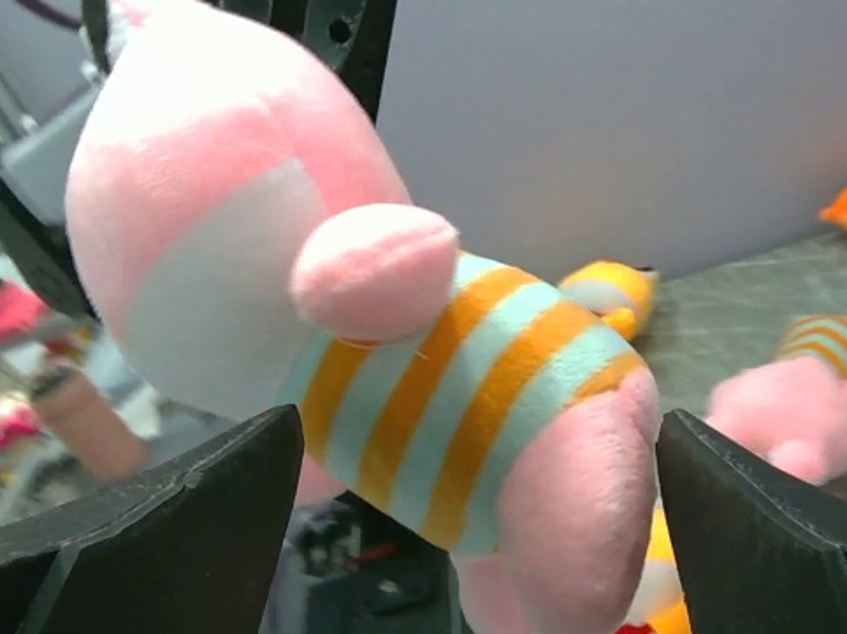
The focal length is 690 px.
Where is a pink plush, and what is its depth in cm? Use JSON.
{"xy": [812, 420], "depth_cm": 49.2}
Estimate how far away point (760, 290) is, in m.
0.76
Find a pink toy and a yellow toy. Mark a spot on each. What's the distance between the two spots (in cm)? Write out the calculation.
Pink toy: pixel (262, 266), depth: about 14.0 cm
Yellow toy: pixel (617, 292), depth: about 69.3 cm
Offset in the image plane: about 16.9 cm
Depth offset = 69.3 - 14.0 = 55.3 cm
Straight-line distance = sqrt(offset in the image plane^2 + depth offset^2) = sqrt(16.9^2 + 55.3^2) = 57.8 cm
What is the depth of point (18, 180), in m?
0.48
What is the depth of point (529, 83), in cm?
72.0
